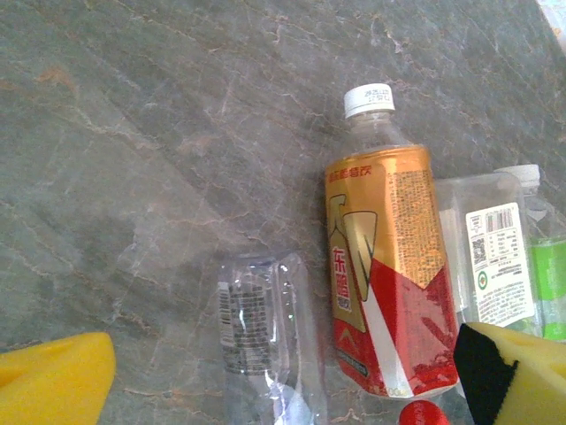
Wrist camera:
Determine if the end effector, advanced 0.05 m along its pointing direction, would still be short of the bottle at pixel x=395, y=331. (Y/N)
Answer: Y.
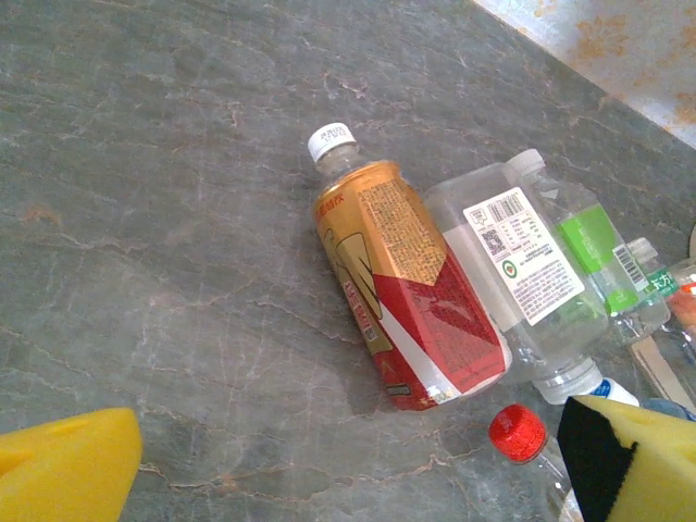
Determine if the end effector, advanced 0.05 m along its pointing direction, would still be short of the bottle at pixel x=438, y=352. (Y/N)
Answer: Y.
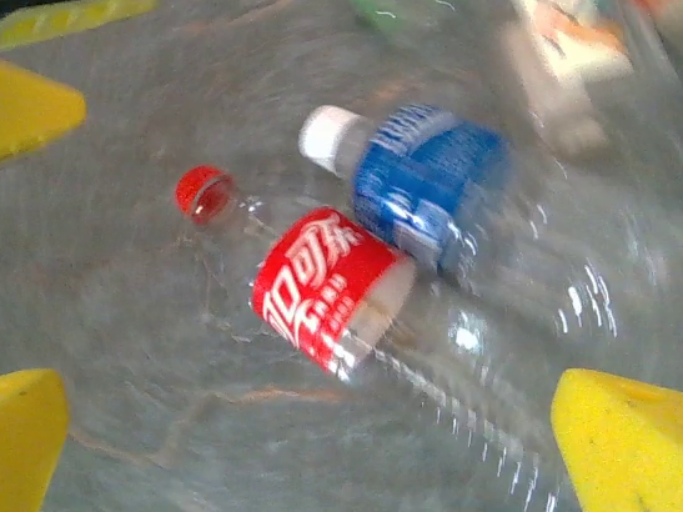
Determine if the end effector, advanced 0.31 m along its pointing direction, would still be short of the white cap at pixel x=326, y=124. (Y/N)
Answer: N.
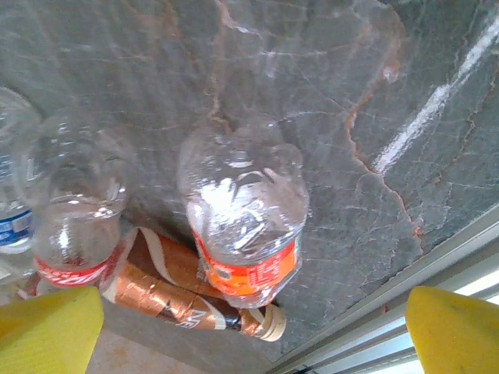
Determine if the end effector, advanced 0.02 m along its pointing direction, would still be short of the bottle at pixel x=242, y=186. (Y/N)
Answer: Y.
